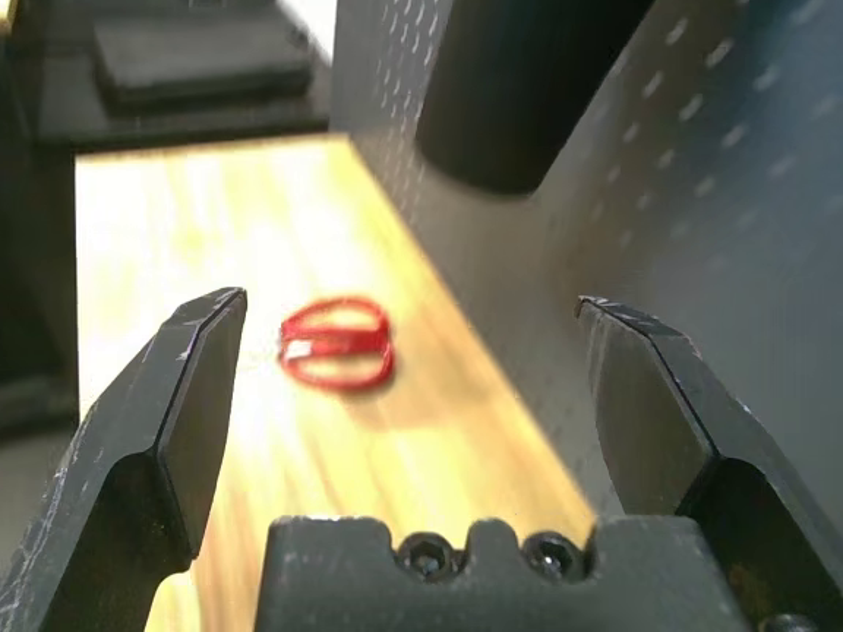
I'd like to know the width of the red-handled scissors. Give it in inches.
Approx. 3.3 inches.
